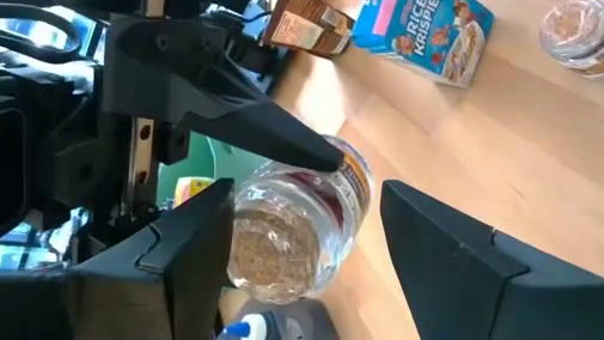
**What left-right and up-down translation of the end effector aligns it with the jar at 585,36, leaving depth alone? In millimeters, please.**
The lateral and vertical move bringing the gripper in line with the jar at 585,36 is 189 millimeters to the right and 27 millimeters up.

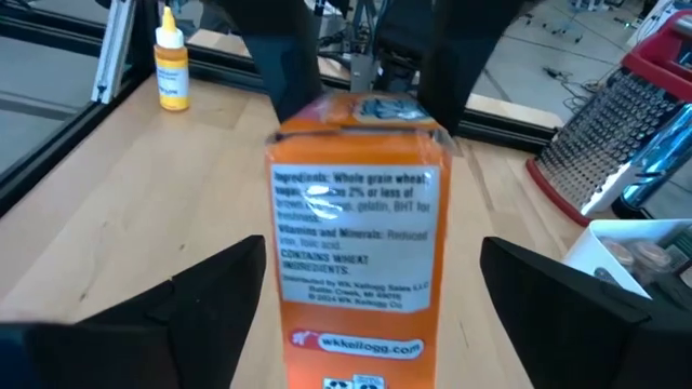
**What left-right and up-down translation of the end effector aligns it with the small bottle at 169,49, leaving depth alone? In millimeters, please.**
The lateral and vertical move bringing the gripper in line with the small bottle at 169,49 is 209 millimeters to the left and 68 millimeters up.

